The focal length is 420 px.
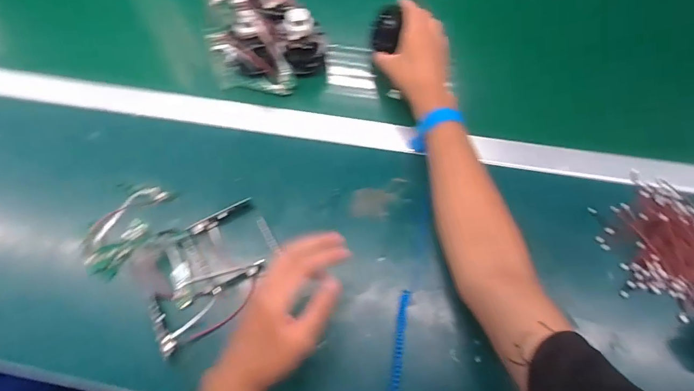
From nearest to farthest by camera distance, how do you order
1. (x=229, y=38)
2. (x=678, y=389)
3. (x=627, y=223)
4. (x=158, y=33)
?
(x=678, y=389)
(x=627, y=223)
(x=229, y=38)
(x=158, y=33)

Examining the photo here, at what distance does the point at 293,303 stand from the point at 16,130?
0.535 meters

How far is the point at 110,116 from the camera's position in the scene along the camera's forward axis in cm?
60.9

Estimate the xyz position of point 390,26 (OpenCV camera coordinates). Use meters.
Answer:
(0.061, -0.239, 0.588)

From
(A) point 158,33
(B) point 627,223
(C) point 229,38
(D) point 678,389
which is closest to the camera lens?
(D) point 678,389

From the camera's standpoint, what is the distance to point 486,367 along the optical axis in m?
0.446

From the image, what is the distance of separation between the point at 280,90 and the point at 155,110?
189 mm

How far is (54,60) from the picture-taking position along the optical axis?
4.285ft

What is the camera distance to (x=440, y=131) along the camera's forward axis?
0.489 m

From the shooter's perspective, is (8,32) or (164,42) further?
(8,32)

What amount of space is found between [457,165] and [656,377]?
0.976 ft

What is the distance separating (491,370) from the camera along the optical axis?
0.444 meters

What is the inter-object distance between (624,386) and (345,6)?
0.845 metres

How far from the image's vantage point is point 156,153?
0.595 m

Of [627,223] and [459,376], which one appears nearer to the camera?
[459,376]

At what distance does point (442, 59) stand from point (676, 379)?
45.2 centimetres

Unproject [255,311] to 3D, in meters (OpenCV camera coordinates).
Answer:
(-0.079, 0.100, 0.356)

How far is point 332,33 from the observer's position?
944 mm

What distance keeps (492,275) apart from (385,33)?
366 mm

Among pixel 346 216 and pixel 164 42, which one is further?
pixel 164 42

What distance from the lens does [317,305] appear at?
14.47 inches

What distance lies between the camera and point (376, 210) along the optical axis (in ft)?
1.703

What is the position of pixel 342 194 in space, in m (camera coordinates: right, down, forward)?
(-0.006, -0.001, 0.532)
